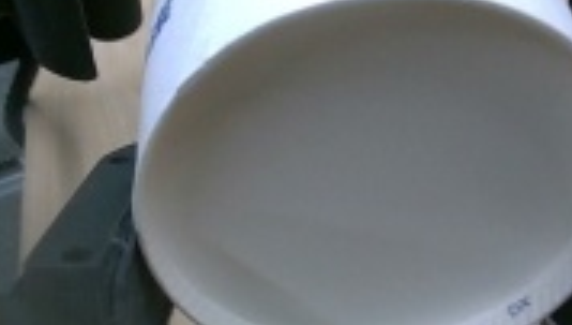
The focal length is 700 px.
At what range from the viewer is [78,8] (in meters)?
0.12

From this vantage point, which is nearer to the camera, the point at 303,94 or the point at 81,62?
the point at 303,94

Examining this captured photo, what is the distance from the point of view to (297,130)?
0.06 metres

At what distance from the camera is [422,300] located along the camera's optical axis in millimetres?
76

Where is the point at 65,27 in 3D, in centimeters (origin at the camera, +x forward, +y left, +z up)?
(12.1, 3.8, 2.3)

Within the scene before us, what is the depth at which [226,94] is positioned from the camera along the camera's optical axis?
58 millimetres

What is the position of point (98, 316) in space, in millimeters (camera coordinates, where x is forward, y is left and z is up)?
(62, 16, -14)

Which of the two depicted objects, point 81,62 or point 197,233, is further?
point 81,62

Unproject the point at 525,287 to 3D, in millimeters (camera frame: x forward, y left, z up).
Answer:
(75, -26, -14)

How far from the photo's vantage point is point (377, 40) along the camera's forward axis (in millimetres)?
57

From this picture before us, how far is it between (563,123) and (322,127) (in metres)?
0.02

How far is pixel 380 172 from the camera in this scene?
2.59 inches

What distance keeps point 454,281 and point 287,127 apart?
27mm

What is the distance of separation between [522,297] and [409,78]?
0.102 ft

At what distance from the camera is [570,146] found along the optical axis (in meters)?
0.07

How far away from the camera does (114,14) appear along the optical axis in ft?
0.82

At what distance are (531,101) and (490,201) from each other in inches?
0.46

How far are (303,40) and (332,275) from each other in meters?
0.03

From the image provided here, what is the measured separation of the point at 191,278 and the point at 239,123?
0.02 meters

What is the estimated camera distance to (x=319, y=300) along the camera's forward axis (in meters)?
0.07

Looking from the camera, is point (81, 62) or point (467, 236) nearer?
point (467, 236)
